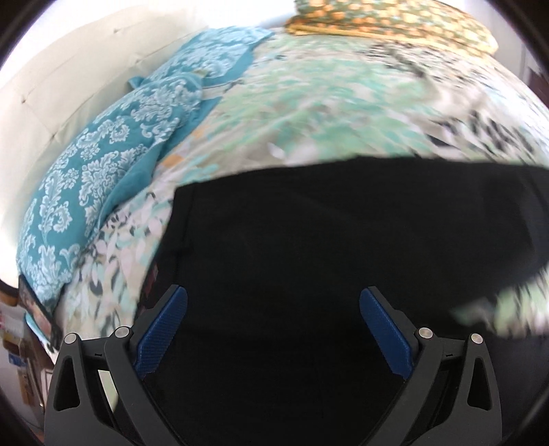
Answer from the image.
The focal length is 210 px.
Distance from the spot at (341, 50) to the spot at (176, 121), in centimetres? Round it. 56
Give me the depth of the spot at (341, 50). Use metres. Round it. 0.49
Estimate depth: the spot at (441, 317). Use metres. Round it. 0.11
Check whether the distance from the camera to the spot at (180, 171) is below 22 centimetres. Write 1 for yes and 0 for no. 0
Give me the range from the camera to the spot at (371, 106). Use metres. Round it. 0.30
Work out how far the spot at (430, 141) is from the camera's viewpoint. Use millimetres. 232
